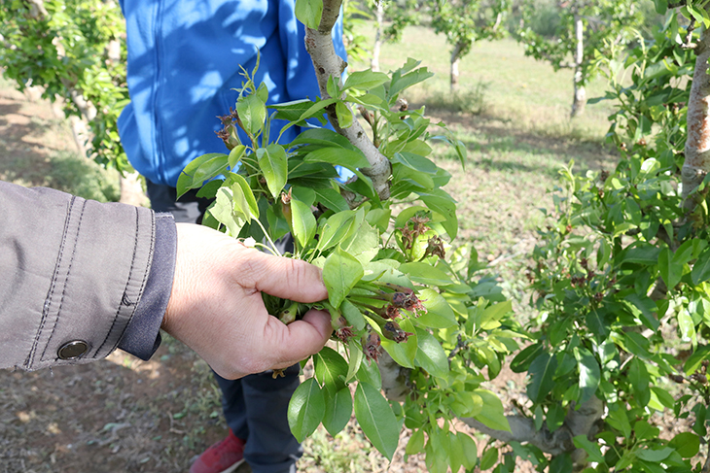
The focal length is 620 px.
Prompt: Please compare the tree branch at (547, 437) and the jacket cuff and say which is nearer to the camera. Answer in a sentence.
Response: The jacket cuff is closest.

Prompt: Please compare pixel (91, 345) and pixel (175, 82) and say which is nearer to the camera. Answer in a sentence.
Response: Pixel (91, 345) is closest.

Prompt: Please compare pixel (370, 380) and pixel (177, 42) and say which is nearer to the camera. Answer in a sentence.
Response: Pixel (370, 380) is closest.

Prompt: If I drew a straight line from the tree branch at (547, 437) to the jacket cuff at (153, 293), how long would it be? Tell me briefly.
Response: ~63.6 centimeters

